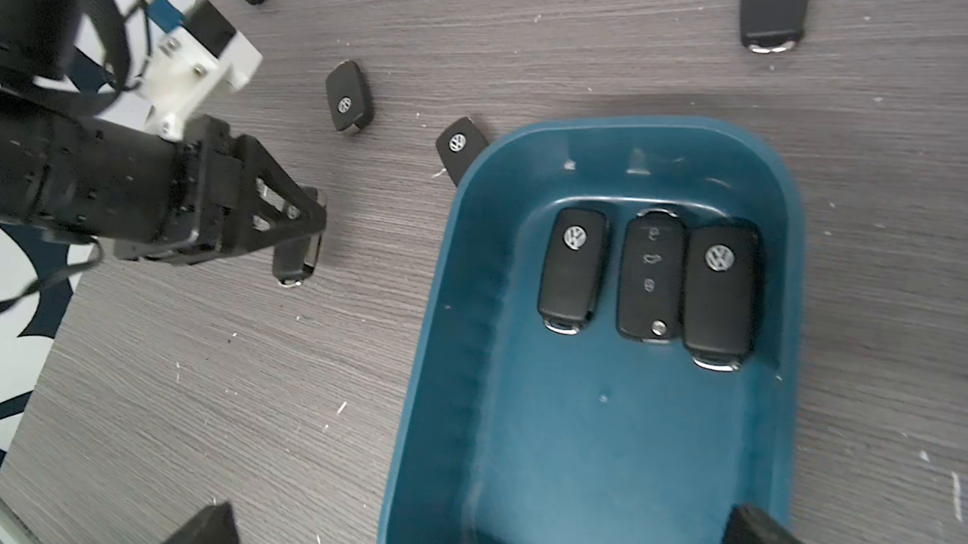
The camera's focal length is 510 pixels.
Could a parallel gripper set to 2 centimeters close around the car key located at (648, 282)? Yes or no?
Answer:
No
